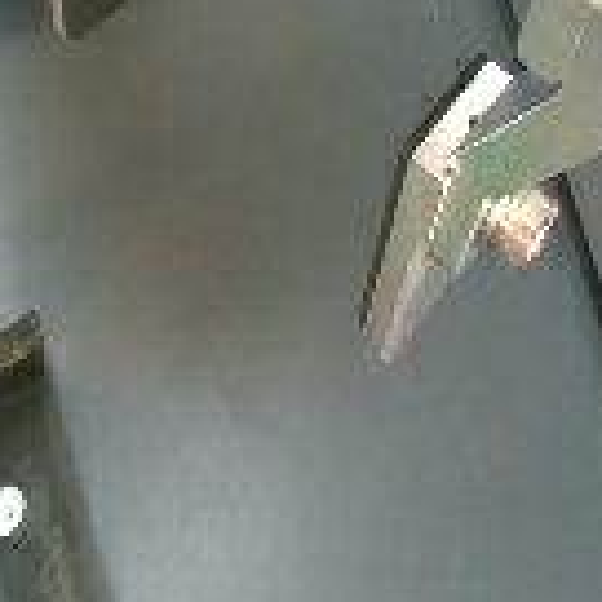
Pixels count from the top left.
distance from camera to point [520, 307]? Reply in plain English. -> The camera is separated from point [520, 307] by 0.285 meters.
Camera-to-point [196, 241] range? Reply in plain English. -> In this image, the depth of point [196, 241] is roughly 0.244 meters.
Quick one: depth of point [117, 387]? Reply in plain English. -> The camera's distance to point [117, 387] comes out to 0.228 meters.
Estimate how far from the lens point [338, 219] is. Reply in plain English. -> The camera sees point [338, 219] at a depth of 0.264 meters.
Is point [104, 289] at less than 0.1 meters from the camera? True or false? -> false
